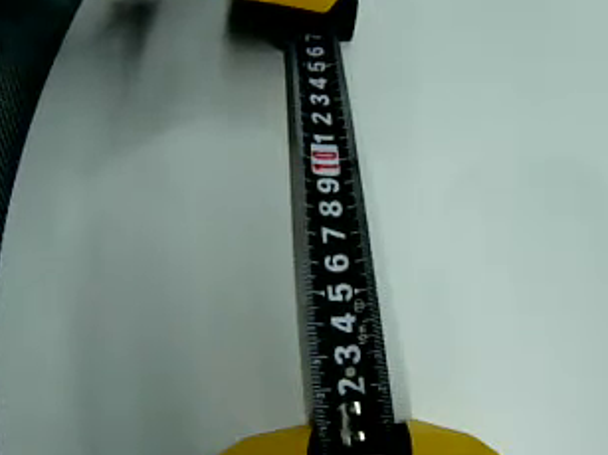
Planning a pinch grasp: is the black tape measure located at 351,406 narrower than the 1 centimeter finger gap? (Y/N) N
Please report the distance between the lens and the black tape measure located at 351,406. (Unit: cm) A rough figure will do. 11
